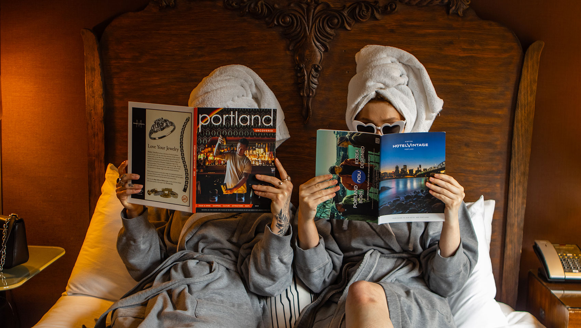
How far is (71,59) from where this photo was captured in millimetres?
1977

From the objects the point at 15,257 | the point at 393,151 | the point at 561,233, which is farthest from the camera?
the point at 561,233

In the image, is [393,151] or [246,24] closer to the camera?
[393,151]

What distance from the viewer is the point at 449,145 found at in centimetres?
180

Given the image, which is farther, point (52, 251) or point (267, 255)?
point (52, 251)

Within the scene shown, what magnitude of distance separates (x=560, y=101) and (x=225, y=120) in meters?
1.64

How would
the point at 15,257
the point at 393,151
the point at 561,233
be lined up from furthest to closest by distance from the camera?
1. the point at 561,233
2. the point at 15,257
3. the point at 393,151

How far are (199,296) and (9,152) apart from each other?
157cm

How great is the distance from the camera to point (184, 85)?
186 centimetres

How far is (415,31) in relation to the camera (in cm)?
176

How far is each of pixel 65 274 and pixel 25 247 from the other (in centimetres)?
61

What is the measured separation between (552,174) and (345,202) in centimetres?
124

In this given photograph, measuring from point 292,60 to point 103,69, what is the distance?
3.24ft

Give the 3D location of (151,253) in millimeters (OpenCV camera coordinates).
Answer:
(-529, 340, 1401)

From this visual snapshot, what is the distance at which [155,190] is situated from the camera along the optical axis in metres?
1.30

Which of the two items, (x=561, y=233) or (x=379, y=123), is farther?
(x=561, y=233)

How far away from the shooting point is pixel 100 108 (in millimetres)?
1900

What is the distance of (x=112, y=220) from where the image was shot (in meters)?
1.67

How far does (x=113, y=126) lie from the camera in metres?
1.93

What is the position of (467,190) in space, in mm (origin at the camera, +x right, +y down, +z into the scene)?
(875, 133, 1815)

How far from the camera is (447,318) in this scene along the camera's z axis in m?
1.20

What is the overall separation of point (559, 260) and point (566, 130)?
0.64 m

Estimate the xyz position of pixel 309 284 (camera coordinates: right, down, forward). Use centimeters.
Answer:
(7, 45, 138)
